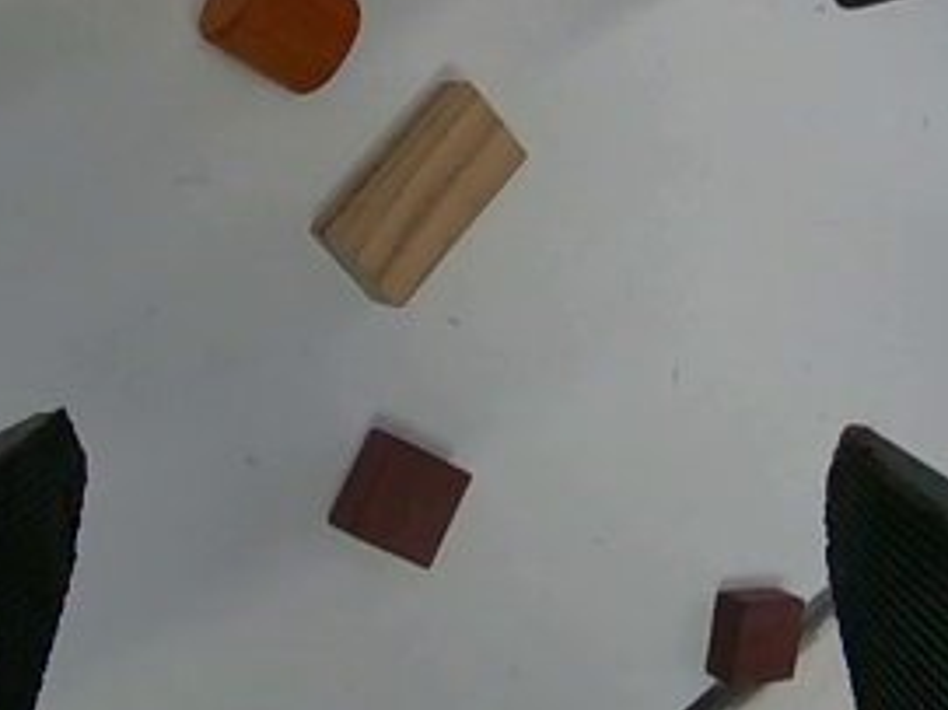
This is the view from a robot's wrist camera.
Going from the orange cylinder at column 285, row 15 to the tan bar at column 425, row 190 in camera left/right, up/down and forward/back terms: 3.2 cm right, 4.0 cm down and 4.1 cm forward.
The vertical direction in the picture that takes the reddish-brown cube at column 393, row 494 to the orange cylinder is up.
